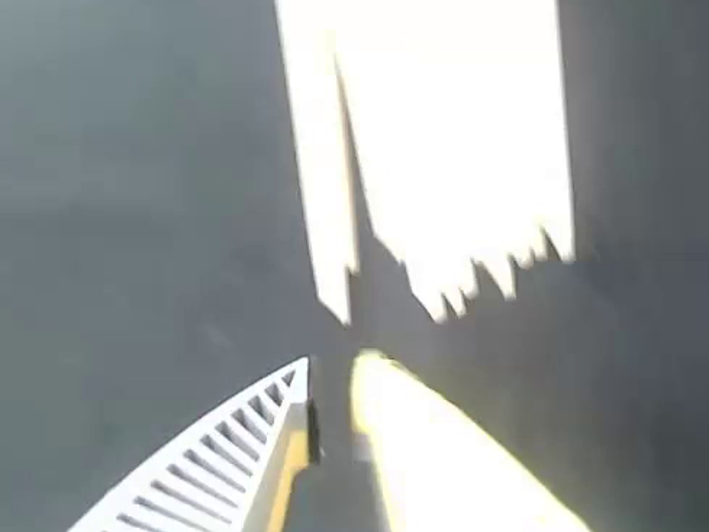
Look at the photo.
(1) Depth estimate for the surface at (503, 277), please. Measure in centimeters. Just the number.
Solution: 22.9
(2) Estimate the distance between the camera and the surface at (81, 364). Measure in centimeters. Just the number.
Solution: 26.6
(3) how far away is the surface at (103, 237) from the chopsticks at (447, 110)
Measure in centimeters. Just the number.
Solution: 15.9
